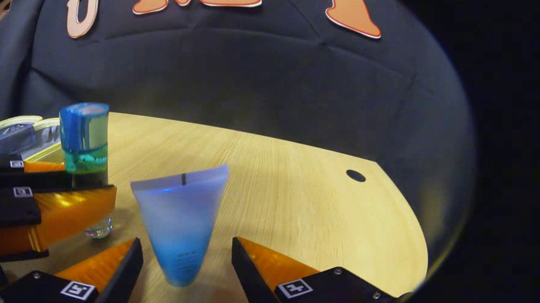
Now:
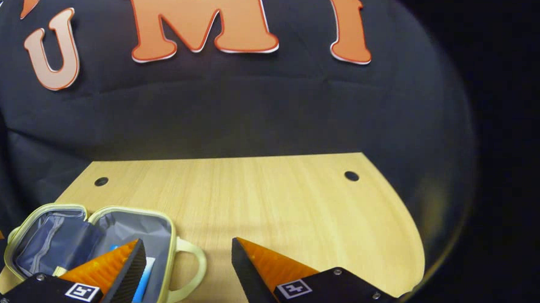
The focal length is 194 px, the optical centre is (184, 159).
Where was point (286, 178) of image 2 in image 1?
[257, 150]
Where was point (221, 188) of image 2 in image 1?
[172, 141]
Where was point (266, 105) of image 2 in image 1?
[249, 61]
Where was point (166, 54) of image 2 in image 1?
[158, 7]
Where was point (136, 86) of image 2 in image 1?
[132, 35]
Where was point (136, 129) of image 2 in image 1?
[123, 77]
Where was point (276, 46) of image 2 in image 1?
[259, 2]
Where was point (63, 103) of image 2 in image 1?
[77, 49]
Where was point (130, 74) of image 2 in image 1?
[130, 24]
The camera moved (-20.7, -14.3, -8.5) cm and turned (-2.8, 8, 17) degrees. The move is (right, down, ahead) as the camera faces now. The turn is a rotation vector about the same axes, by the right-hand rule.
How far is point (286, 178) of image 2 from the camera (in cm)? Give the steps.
In image 1: (257, 150)
Lens distortion: too large to triangulate
Depth: about 51.1 cm
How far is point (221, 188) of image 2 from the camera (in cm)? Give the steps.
In image 1: (172, 141)
Lens distortion: small
Corrected for the turn = (172, 141) rotated by (2.8, -8, -17) degrees = (138, 140)
Parallax in x = 138 - 221 = -83 px
Pixels from centre = 138 - 184 = -46 px
Depth = (focal length * move right - pixels from centre * move ahead) / parallax = (194 * (-20.7) - (-46) * (-8.5)) / (-83) = (-4015.8 - 391) / (-83) = -4406.8 / (-83) = 53.1 cm
